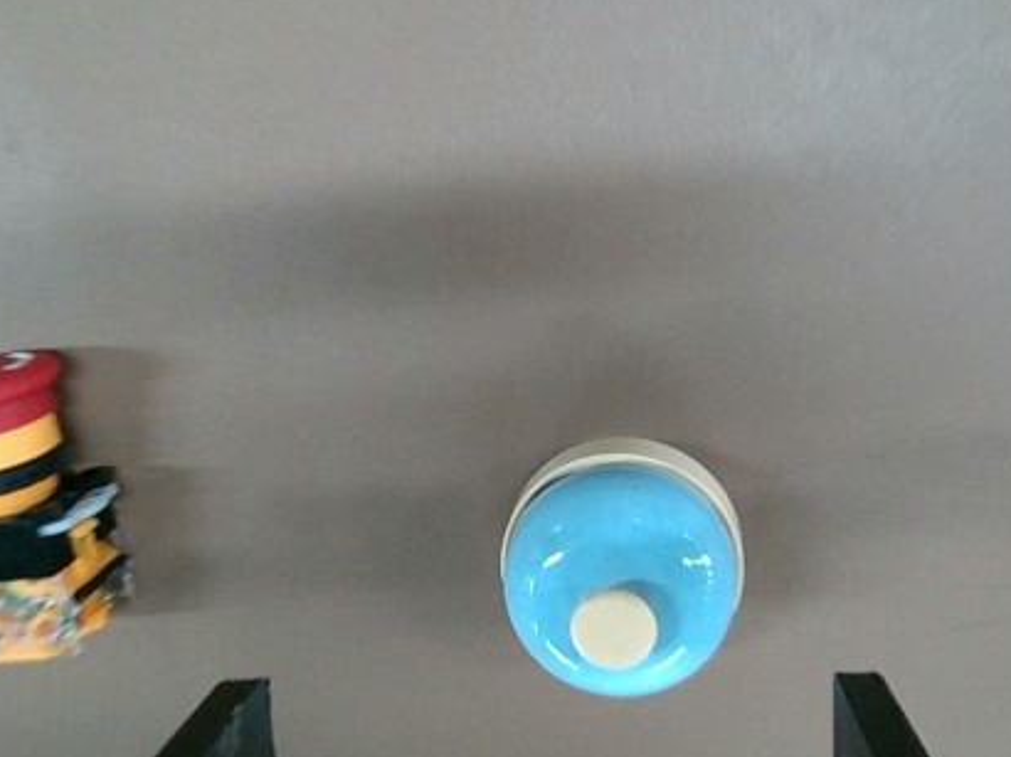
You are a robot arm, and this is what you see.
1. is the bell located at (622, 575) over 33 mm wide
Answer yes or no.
yes
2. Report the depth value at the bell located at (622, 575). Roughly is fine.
22 cm
